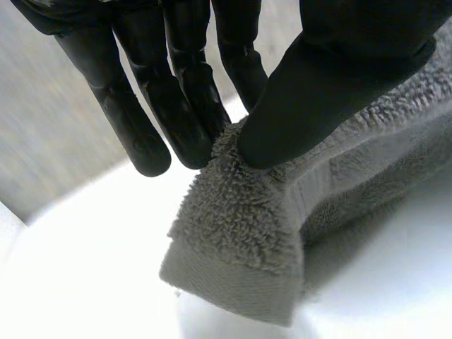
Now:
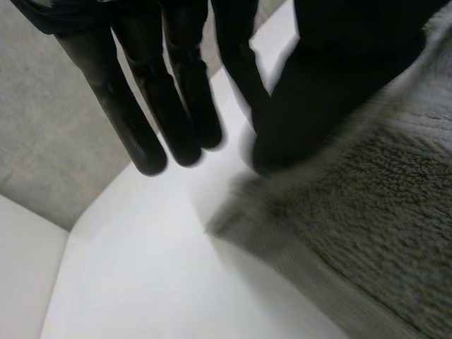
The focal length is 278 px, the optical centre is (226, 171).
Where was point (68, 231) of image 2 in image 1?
[23, 222]
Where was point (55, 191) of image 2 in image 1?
[25, 190]
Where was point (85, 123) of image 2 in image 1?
[67, 146]
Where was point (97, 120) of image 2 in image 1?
[76, 146]
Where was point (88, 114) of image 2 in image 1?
[71, 140]
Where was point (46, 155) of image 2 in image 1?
[29, 162]
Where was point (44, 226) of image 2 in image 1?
[8, 215]
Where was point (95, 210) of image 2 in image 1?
[55, 212]
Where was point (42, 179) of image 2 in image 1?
[18, 179]
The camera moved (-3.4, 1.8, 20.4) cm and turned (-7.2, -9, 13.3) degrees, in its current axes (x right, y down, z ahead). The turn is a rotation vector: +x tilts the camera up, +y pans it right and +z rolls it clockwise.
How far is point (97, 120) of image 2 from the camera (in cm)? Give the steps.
Same point in image 1: (76, 146)
Lens distortion: small
Corrected for the turn = (76, 146) rotated by (7.2, 9, -13.3) degrees = (121, 142)
Shift in x = 121 − 97 = 24 px
Pixels from centre = 121 − 226 = -105 px
Depth = (focal length × move right − pixels from centre × move ahead) ÷ shift = (278 × (-3.4) − (-105) × 20.4) ÷ 24 = (-945.2 − (-2142)) ÷ 24 = 1196.8 ÷ 24 = 49.9 cm
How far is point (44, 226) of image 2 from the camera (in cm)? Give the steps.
Same point in image 1: (8, 215)
Lens distortion: small
Corrected for the turn = (8, 215) rotated by (7.2, 9, -13.3) degrees = (84, 216)
Shift in x = 84 − 44 = 40 px
Pixels from centre = 84 − 226 = -142 px
Depth = (focal length × move right − pixels from centre × move ahead) ÷ shift = (278 × (-3.4) − (-142) × 20.4) ÷ 40 = (-945.2 − (-2896.8)) ÷ 40 = 1951.6 ÷ 40 = 48.8 cm
